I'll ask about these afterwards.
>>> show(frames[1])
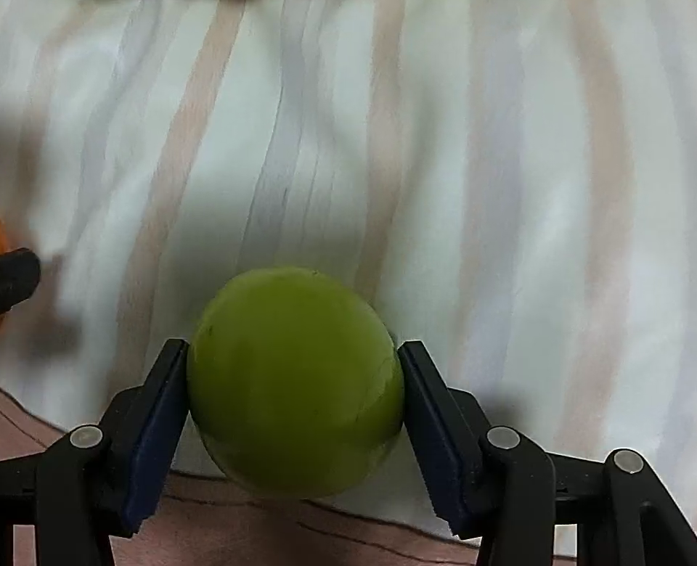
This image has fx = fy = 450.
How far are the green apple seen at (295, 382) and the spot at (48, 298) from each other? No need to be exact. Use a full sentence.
From the green apple seen at (295, 382) to the spot at (48, 298) it is 12 centimeters.

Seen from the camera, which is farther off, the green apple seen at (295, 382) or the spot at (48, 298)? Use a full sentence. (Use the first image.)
Of the green apple seen at (295, 382) and the spot at (48, 298), the one with the larger depth is the spot at (48, 298).

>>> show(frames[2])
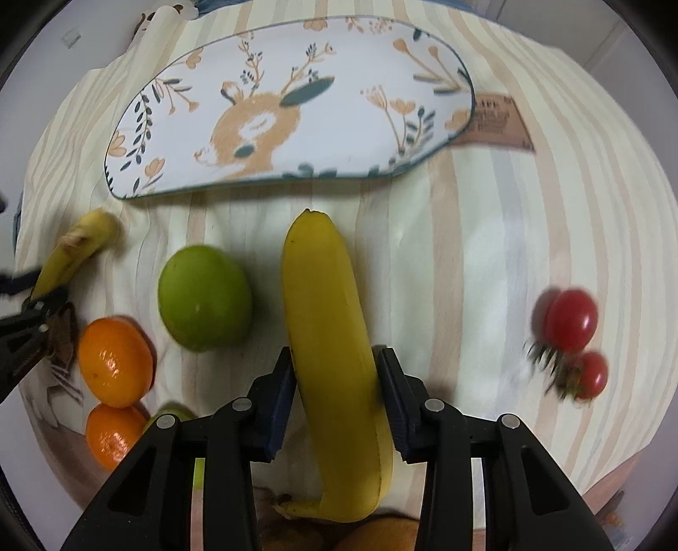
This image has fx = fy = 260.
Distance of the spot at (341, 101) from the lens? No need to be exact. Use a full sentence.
The camera sees the spot at (341, 101) at a depth of 11 centimeters.

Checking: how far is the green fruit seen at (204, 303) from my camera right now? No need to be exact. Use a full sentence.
The range from the camera to the green fruit seen at (204, 303) is 9 centimeters.

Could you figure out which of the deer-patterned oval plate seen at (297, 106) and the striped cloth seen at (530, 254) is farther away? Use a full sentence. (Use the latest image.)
Of the deer-patterned oval plate seen at (297, 106) and the striped cloth seen at (530, 254), the camera is farther from the deer-patterned oval plate.

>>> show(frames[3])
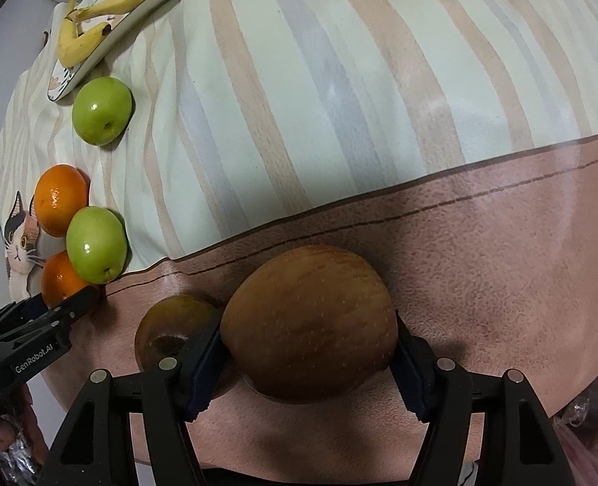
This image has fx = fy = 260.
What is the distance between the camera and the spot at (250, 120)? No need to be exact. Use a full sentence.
The spot at (250, 120) has a depth from the camera of 11 centimeters.

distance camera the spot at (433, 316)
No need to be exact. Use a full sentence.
Measured from the camera, the spot at (433, 316) is 10 centimeters away.

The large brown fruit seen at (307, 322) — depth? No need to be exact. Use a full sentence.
From where the picture was taken, the large brown fruit seen at (307, 322) is about 8 centimeters away.

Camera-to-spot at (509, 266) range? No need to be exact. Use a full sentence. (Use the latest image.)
The distance between the lens and the spot at (509, 266) is 8 centimeters.

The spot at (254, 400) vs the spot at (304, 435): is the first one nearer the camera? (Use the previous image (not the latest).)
Yes

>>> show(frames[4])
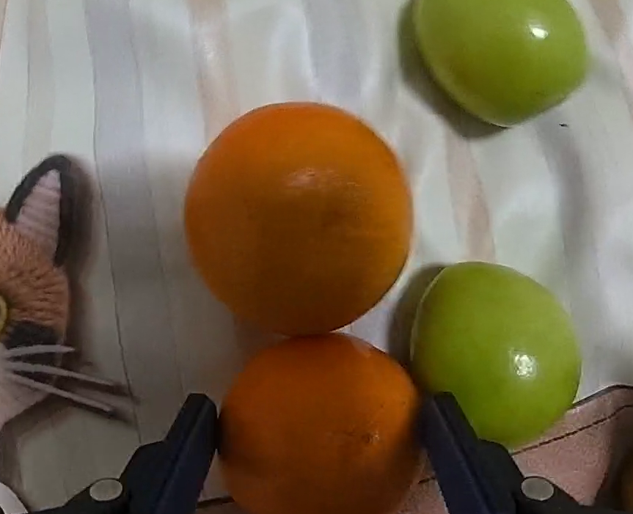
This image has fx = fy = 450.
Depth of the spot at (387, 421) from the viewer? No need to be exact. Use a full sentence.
The depth at the spot at (387, 421) is 10 centimeters.

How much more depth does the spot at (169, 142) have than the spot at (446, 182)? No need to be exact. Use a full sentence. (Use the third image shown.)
Taking the spot at (446, 182) as the reference, the spot at (169, 142) is farther away by 4 centimeters.

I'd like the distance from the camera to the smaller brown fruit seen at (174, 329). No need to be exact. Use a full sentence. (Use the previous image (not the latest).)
Looking through the camera, the smaller brown fruit seen at (174, 329) is about 11 centimeters away.

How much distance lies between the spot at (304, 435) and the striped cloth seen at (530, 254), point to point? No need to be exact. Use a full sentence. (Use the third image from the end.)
As the crow flies, the spot at (304, 435) to the striped cloth seen at (530, 254) is 13 centimeters.

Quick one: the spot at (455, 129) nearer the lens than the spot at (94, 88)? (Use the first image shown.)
Yes

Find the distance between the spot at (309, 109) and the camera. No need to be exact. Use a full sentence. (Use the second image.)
Along the camera's viewing axis, the spot at (309, 109) is 11 centimeters out.

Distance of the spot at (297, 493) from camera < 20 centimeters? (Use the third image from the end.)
Yes

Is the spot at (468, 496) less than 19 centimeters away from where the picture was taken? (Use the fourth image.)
Yes

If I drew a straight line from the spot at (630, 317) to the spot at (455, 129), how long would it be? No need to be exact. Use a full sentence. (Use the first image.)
From the spot at (630, 317) to the spot at (455, 129) it is 8 centimeters.

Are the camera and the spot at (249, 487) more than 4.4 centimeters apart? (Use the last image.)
Yes

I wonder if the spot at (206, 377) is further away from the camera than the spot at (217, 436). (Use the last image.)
Yes

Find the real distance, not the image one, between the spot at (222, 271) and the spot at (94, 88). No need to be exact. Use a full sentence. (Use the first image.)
Measured in 3D, the distance from the spot at (222, 271) to the spot at (94, 88) is 10 centimeters.

